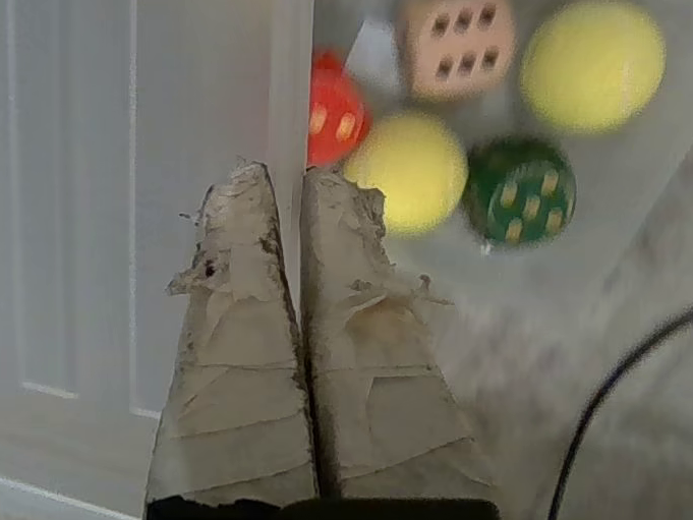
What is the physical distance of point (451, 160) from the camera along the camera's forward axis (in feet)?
1.21

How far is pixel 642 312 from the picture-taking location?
19.16 inches

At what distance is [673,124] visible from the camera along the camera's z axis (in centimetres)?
43.4

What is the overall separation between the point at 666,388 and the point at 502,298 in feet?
0.48

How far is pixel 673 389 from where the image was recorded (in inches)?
20.35

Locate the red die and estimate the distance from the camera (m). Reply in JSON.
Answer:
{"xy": [334, 111], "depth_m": 0.342}

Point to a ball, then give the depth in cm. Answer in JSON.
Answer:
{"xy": [415, 168], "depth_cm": 35.9}

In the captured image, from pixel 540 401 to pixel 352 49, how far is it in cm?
28.6

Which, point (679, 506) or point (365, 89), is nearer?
point (365, 89)

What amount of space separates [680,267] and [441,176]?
20.7 cm

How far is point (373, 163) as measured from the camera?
35.8 cm

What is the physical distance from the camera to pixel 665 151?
0.44 m

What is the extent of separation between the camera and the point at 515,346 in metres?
0.48

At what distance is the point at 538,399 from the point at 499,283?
3.96 inches

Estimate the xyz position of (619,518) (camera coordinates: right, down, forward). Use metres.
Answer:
(0.205, 0.199, 0.561)

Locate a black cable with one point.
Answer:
[644, 347]

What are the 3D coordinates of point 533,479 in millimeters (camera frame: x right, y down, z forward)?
(136, 164, 533)

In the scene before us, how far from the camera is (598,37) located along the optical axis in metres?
0.35

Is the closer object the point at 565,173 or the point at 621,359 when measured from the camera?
the point at 565,173

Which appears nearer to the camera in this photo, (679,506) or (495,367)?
(495,367)
